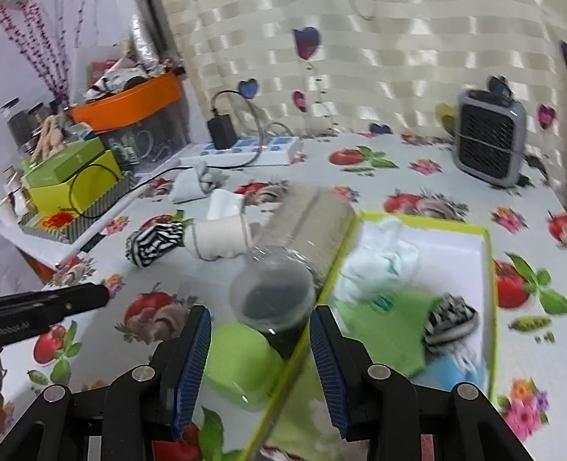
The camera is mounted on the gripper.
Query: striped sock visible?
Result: yes
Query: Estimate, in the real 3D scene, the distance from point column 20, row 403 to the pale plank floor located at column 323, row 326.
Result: not in the image
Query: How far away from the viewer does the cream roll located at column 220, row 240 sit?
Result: 34.6 cm
